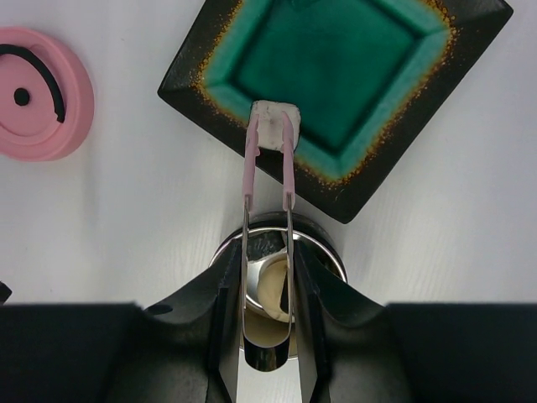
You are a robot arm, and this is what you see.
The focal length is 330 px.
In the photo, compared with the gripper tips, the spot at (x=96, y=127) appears higher.
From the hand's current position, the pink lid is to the left.
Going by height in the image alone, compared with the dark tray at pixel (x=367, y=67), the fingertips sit lower.
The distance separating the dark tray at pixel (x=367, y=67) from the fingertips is 0.20m.
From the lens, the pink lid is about 0.30m away.
